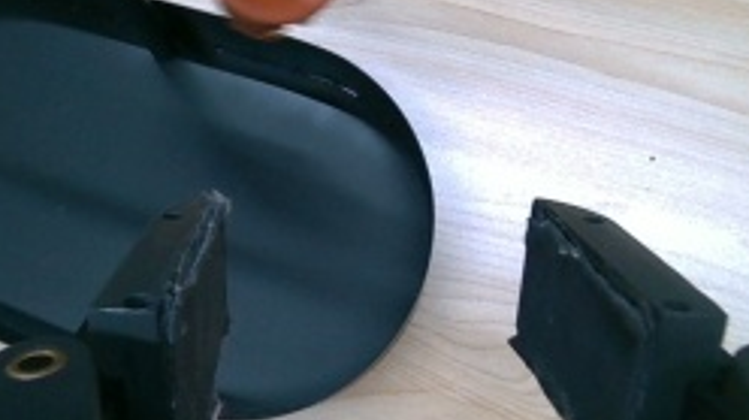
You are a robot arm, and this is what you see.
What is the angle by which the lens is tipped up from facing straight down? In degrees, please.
15

